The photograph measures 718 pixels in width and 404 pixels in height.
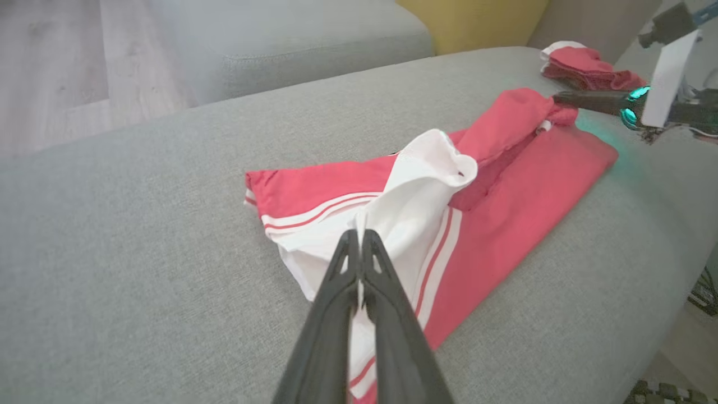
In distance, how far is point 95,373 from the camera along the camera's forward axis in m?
0.16

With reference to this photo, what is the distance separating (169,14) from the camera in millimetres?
653

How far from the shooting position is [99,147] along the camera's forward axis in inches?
10.86

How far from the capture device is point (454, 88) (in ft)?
1.29

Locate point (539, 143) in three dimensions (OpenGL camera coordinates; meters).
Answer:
(0.206, 0.080, -0.307)

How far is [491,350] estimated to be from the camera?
7.72 inches

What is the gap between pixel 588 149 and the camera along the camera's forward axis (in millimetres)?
325

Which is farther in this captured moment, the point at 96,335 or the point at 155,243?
the point at 155,243

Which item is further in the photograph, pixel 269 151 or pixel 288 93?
pixel 288 93

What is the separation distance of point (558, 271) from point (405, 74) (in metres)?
0.34

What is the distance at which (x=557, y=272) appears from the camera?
9.40 inches

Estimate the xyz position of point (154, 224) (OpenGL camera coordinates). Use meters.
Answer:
(-0.165, -0.008, -0.218)

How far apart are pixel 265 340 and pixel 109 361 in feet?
0.31

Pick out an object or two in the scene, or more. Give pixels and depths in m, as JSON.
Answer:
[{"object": "yellow cushion", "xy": [471, 23], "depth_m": 0.659}]

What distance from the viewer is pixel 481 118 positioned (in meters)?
0.29

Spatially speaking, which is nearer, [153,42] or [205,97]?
[205,97]

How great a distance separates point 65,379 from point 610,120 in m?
0.67

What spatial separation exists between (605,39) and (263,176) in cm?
95.0
